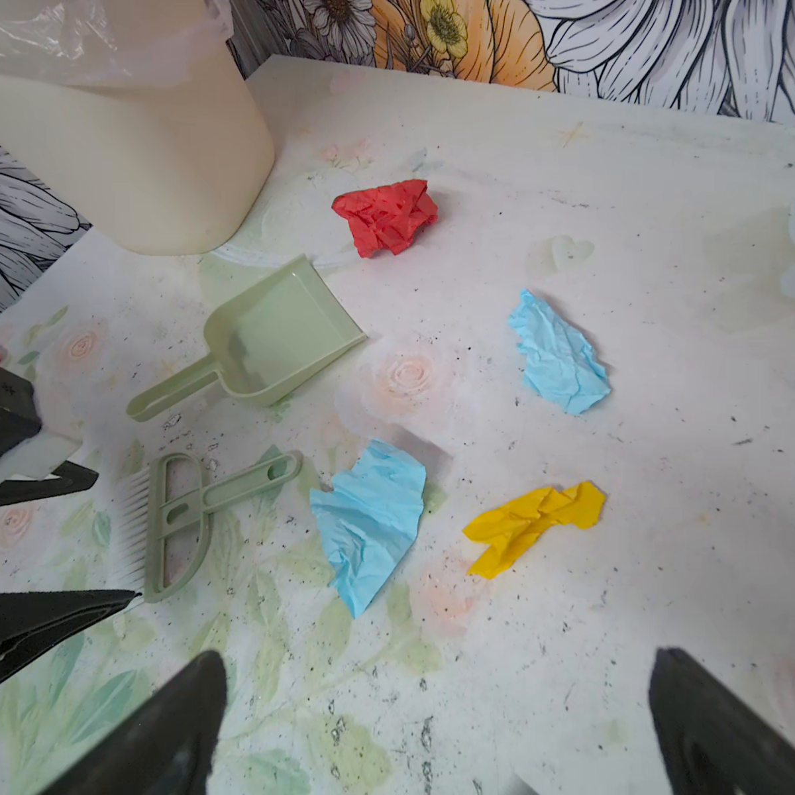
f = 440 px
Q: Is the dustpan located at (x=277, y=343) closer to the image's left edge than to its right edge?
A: Yes
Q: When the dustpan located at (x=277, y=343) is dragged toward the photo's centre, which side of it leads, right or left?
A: Right
